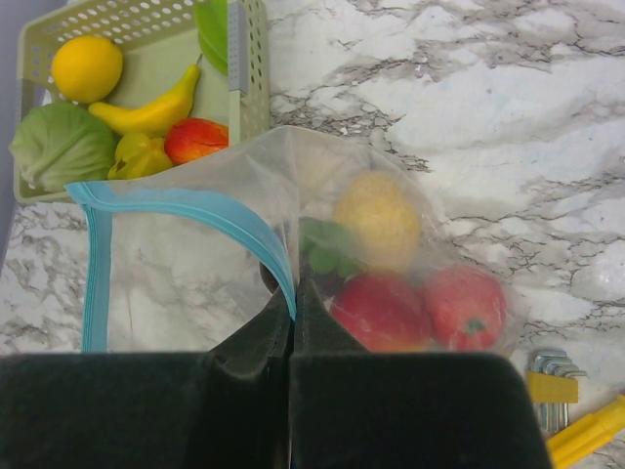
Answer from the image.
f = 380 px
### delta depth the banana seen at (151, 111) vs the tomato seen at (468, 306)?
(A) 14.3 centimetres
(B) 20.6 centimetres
(A) 14.3 centimetres

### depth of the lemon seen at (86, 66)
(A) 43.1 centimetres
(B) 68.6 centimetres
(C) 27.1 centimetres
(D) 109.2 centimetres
(A) 43.1 centimetres

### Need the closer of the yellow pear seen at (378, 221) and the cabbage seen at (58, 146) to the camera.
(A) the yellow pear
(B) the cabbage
(A) the yellow pear

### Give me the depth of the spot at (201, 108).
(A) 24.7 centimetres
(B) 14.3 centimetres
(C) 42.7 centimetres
(C) 42.7 centimetres

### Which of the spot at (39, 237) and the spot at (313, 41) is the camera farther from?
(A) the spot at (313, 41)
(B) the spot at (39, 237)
(B) the spot at (39, 237)

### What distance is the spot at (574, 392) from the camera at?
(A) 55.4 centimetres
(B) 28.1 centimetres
(B) 28.1 centimetres

